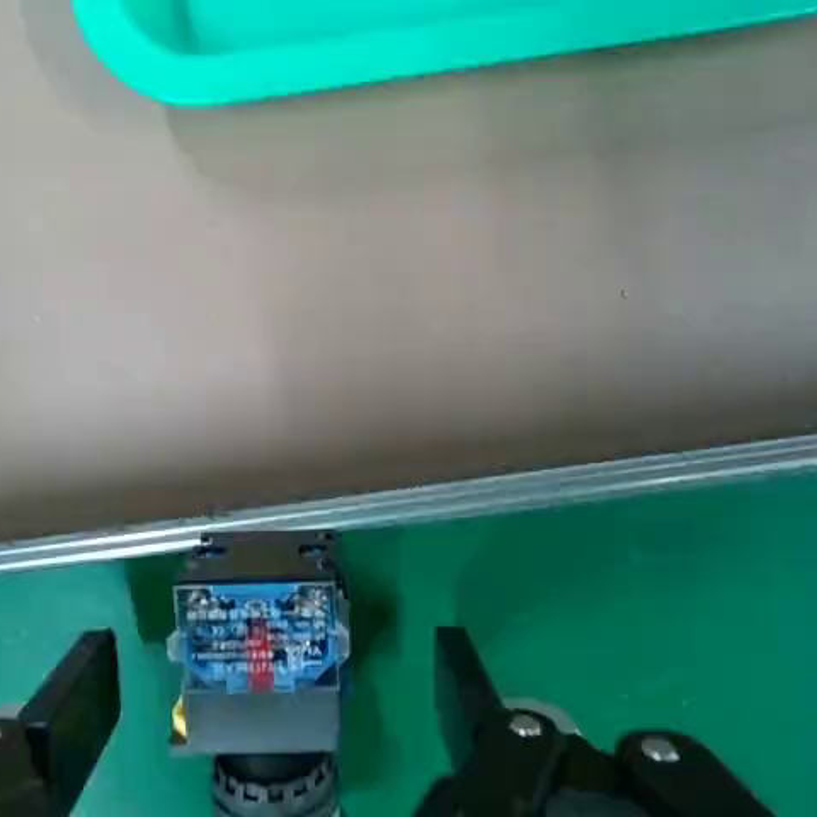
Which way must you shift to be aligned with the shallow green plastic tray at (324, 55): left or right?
Right.
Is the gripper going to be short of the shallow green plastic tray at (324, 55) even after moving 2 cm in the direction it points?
Yes.
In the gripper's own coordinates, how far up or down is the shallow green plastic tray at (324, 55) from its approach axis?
Up 15.1 cm.
